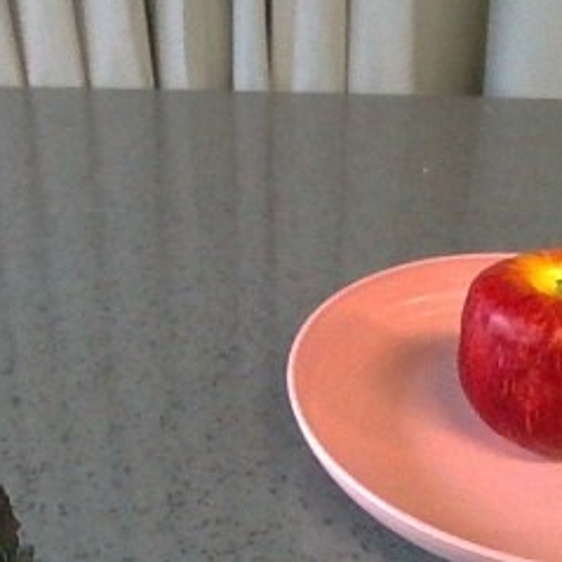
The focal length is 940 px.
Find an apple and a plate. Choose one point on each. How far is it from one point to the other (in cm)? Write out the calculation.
Apple: at (558, 353), depth ≈ 30.2 cm
Plate: at (382, 410), depth ≈ 36.1 cm
Offset across the image ≈ 5.8 cm
Depth offset = 36.1 - 30.2 = 5.9 cm
Distance = √(offset across the image² + depth offset²) = √(5.8² + 5.9²) = 8.3 cm
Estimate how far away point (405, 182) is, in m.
0.58
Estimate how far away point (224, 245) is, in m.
0.50
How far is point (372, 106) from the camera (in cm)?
70.0
